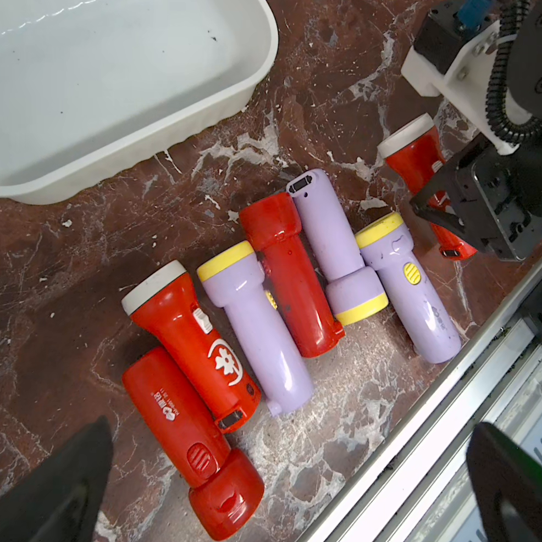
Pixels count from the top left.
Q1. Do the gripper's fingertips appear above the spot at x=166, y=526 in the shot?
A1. Yes.

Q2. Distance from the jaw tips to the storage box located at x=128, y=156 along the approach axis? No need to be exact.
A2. The storage box located at x=128, y=156 is 8 in ahead.

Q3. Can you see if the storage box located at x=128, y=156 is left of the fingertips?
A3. Yes.

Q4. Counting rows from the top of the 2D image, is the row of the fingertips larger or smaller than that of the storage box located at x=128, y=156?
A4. The row number is larger for the fingertips.

